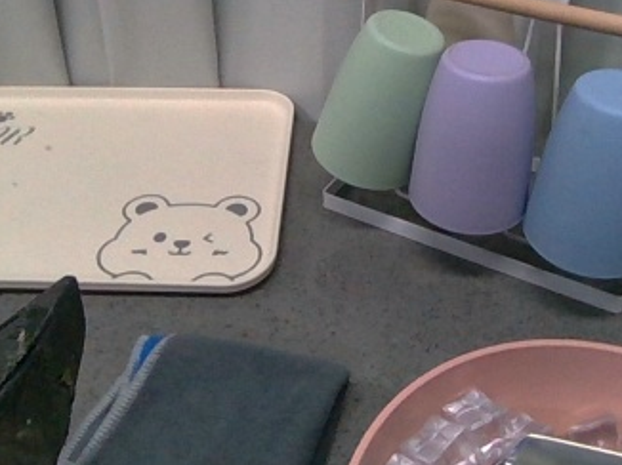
How far to go forward till I'm level with the pink bowl located at (373, 464)? 4.5 inches.
